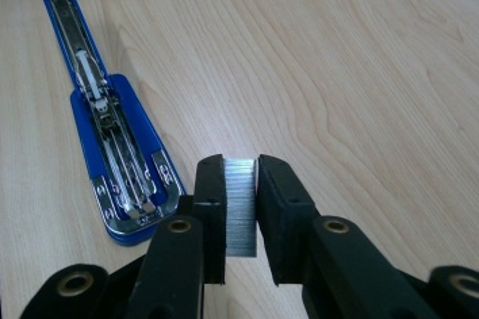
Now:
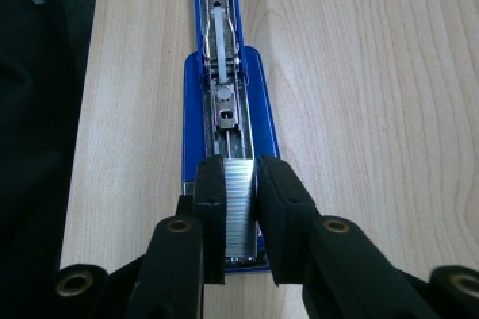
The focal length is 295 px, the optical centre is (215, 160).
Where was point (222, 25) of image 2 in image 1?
[87, 61]
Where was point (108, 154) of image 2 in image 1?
[24, 186]
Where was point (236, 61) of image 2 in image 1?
[103, 82]
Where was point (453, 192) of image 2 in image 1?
[286, 125]
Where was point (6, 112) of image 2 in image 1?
out of view
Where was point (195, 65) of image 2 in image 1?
[77, 96]
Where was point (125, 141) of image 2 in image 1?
[36, 172]
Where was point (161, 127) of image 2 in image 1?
[64, 152]
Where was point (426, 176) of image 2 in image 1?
[266, 121]
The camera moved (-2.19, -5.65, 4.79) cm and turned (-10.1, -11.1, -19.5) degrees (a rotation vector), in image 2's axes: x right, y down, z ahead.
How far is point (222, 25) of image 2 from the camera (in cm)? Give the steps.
In image 1: (87, 61)
Lens distortion: small
Without the rotation = (87, 61) rotated by (10.1, 11.1, 19.5) degrees = (191, -23)
Shift in y = -23 - 25 = -48 px
Pixels from centre = -23 - 160 = -183 px
Depth = (focal length × move down - pixels from centre × move ahead) / shift = (295 × (-5.65) - (-183) × 4.79) / (-48) = (-1666.75 - (-876.57)) / (-48) = -790.18 / (-48) = 16.5 cm
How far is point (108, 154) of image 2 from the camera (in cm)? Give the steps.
In image 1: (24, 186)
Lens distortion: small
Without the rotation = (24, 186) rotated by (10.1, 11.1, 19.5) degrees = (104, 84)
Shift in y = 84 - 154 = -70 px
Pixels from centre = 84 - 160 = -76 px
Depth = (focal length × move down - pixels from centre × move ahead) / shift = (295 × (-5.65) - (-76) × 4.79) / (-70) = (-1666.75 - (-364.04)) / (-70) = -1302.71 / (-70) = 18.6 cm
